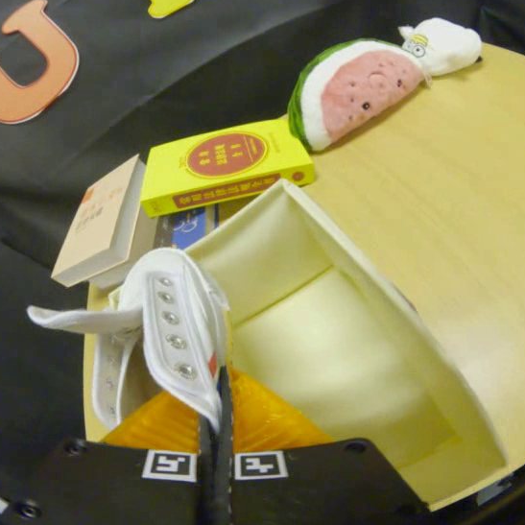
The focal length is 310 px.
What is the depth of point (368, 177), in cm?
41.4
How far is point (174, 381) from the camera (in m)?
0.107
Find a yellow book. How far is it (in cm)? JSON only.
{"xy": [223, 165], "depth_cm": 46.1}
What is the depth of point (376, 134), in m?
0.461
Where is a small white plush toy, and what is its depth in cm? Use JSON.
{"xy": [441, 42], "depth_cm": 36.3}
